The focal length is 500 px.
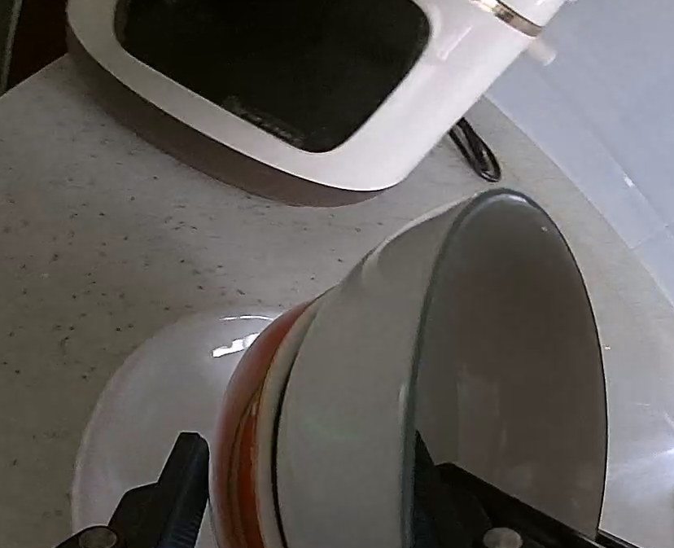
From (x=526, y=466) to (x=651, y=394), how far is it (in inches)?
16.15

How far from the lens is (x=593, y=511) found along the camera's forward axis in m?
0.126

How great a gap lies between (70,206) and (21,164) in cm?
3.1

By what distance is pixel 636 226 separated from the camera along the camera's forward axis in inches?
18.51

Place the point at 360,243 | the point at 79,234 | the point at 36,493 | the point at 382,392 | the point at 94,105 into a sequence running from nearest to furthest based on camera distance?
the point at 382,392, the point at 36,493, the point at 79,234, the point at 94,105, the point at 360,243

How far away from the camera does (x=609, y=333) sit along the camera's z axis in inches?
17.04

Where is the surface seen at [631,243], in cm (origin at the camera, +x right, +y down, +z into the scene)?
(32.8, -3.8, 48.4)

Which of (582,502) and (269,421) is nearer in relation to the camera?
(269,421)

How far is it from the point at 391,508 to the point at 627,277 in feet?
1.807

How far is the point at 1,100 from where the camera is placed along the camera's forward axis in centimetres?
18.4

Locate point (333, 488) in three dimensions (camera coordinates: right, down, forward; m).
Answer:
(0.000, 0.033, 0.073)

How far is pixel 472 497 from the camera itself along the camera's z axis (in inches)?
3.43

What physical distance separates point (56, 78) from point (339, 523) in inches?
9.54

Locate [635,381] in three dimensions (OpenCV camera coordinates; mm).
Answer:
(299, 101, 423)

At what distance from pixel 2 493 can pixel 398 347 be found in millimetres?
128

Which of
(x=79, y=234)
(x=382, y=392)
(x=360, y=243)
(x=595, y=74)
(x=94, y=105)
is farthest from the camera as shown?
(x=595, y=74)

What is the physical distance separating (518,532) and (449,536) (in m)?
0.012

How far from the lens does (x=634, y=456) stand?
34.9 centimetres

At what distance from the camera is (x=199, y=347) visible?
0.184 meters

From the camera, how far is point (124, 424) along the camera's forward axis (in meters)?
0.151

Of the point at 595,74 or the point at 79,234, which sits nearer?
the point at 79,234

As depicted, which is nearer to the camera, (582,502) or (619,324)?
(582,502)

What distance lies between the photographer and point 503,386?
14.3cm
